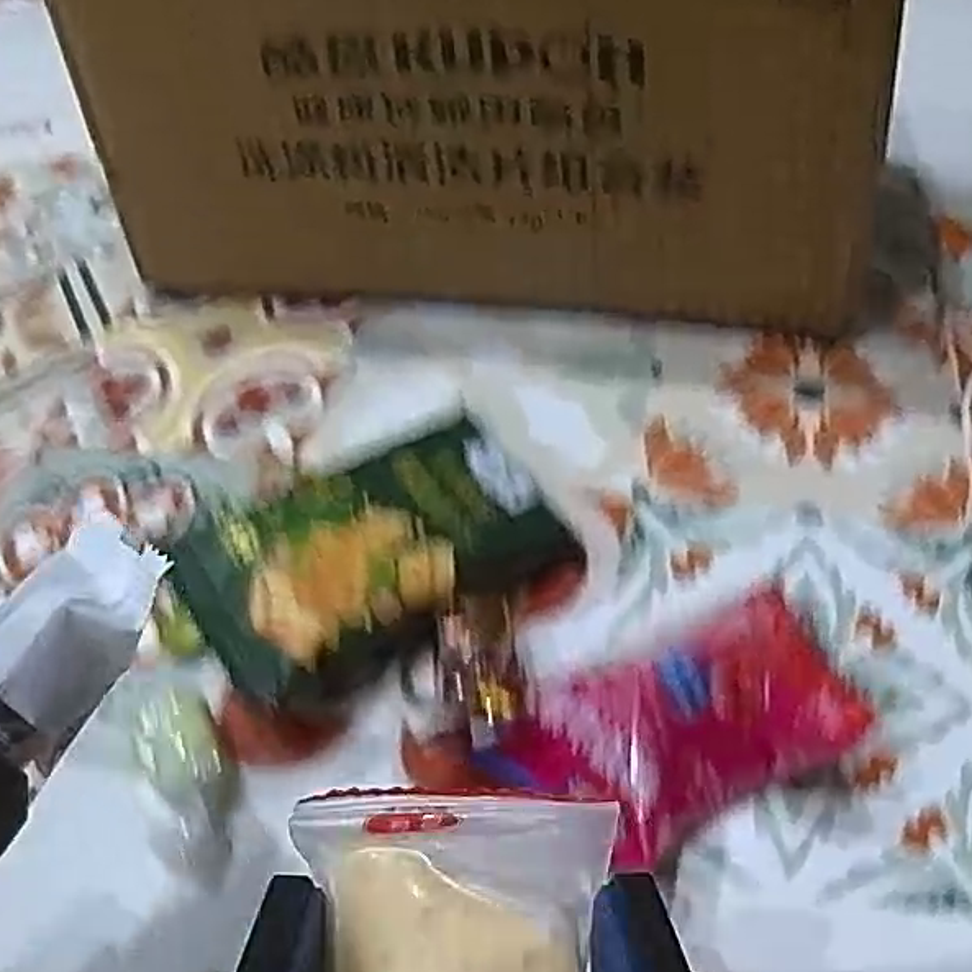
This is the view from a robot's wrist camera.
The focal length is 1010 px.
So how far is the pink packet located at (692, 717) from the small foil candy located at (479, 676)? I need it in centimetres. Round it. 5 centimetres
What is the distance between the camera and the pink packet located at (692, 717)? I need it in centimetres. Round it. 19 centimetres
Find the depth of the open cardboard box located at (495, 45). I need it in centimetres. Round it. 22 centimetres
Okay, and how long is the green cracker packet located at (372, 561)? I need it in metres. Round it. 0.09 metres
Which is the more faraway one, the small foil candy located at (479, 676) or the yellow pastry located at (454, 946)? the small foil candy
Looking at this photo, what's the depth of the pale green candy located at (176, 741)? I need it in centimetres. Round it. 23 centimetres
